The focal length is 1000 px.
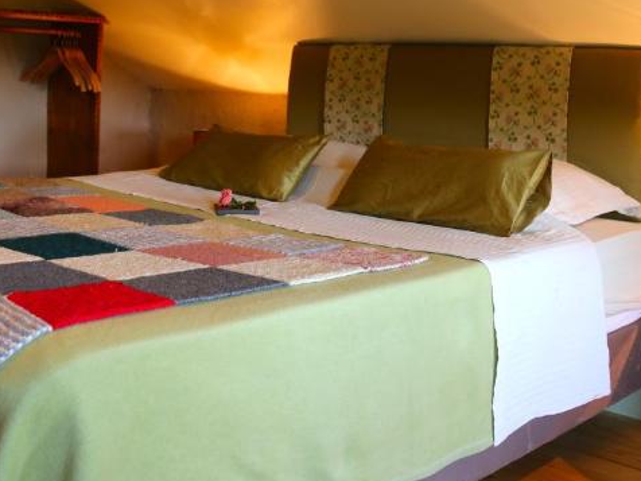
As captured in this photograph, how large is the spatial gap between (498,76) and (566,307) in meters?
1.26

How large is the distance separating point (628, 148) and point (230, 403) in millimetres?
2144

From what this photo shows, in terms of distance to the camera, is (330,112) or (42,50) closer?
(330,112)

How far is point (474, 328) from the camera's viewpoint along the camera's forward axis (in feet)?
7.93

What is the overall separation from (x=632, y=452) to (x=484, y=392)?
1.00 metres

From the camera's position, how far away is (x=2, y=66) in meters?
5.16

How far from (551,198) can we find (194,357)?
1734 mm

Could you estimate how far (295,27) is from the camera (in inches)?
167

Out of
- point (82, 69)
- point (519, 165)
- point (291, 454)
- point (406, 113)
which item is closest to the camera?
point (291, 454)

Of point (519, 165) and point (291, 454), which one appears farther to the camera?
point (519, 165)

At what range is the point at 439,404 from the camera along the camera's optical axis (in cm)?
229

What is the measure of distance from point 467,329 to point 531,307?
0.29m

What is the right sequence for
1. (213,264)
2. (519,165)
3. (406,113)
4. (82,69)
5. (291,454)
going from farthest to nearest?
(82,69), (406,113), (519,165), (213,264), (291,454)

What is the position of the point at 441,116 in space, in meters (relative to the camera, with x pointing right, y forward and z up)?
(0.46, 3.87, 0.48)

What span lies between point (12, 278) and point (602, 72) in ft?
7.31

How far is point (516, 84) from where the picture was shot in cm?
369

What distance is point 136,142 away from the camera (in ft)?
18.8

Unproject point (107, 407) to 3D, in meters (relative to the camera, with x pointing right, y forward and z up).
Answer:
(-0.35, 1.63, -0.27)

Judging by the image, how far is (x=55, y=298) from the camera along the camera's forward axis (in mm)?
1938

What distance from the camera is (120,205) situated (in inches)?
129

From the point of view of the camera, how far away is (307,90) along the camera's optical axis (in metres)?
4.28

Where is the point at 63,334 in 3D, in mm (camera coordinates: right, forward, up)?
(-444, 1722, -163)

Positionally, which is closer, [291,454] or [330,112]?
[291,454]
